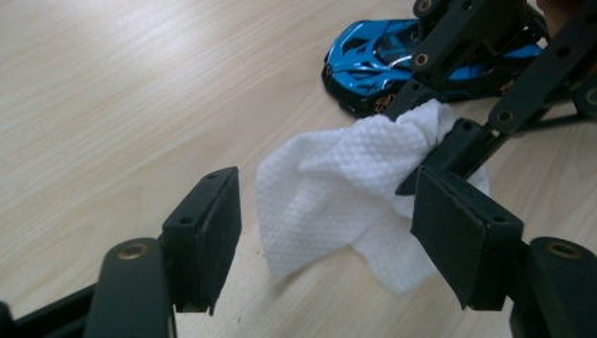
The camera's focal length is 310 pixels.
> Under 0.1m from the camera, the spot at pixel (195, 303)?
yes
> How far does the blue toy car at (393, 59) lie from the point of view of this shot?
0.193m
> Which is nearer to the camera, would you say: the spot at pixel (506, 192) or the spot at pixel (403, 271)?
the spot at pixel (403, 271)
